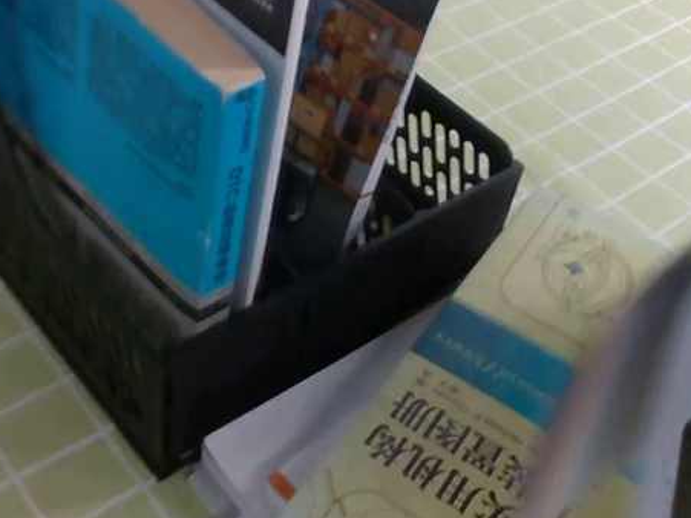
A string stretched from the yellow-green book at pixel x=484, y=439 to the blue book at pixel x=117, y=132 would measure 21.6 cm.
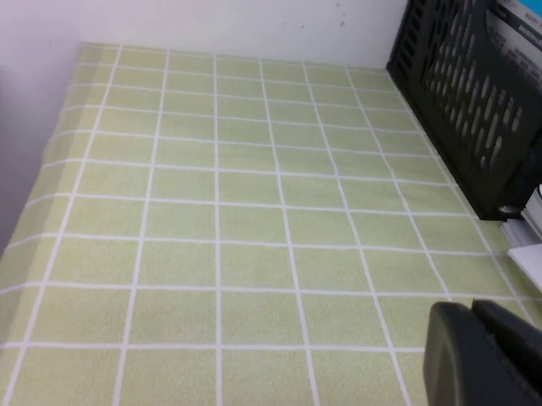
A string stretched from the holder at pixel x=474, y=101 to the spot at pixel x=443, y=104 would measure 4.9 cm.
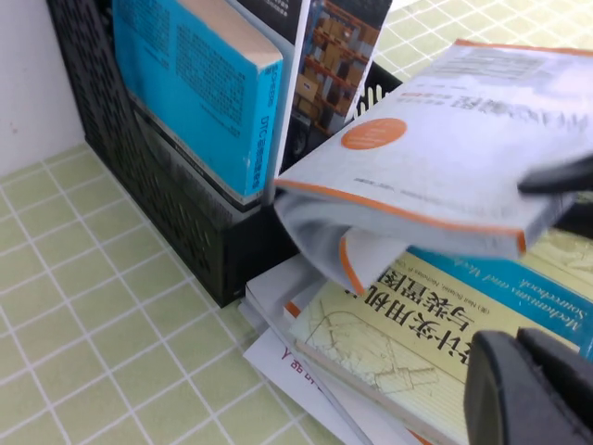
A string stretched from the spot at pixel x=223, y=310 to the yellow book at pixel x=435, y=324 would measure 18.8 cm.
